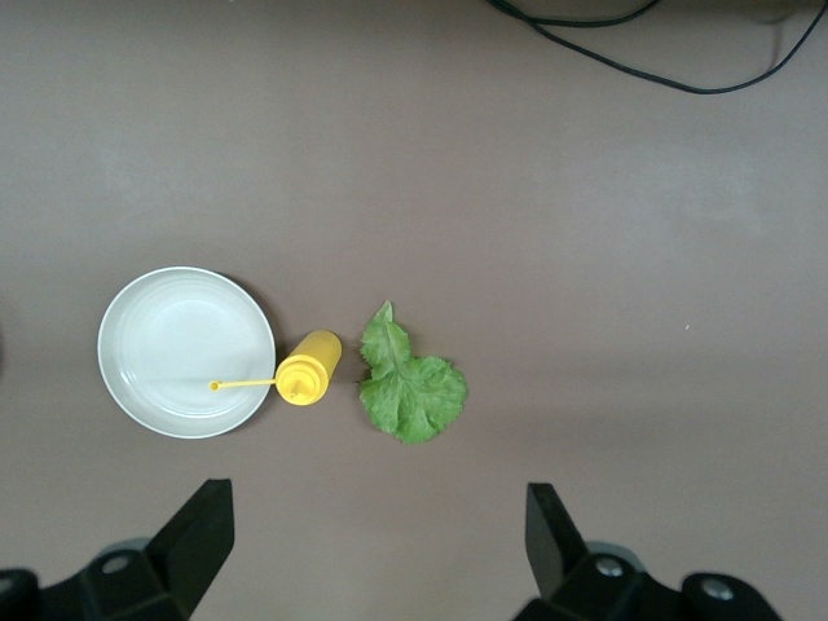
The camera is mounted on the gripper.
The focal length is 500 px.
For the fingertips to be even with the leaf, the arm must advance forty-two centimetres.
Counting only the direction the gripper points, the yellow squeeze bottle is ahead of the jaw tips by twenty-eight centimetres.
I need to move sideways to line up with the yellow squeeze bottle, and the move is nine centimetres to the left.
